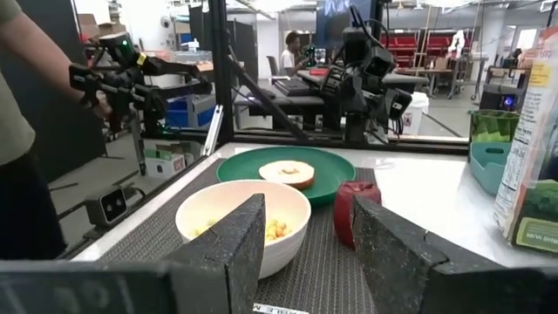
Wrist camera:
> How far is the bowl at (207, 205) from the end of the gripper fingers?
293 millimeters.
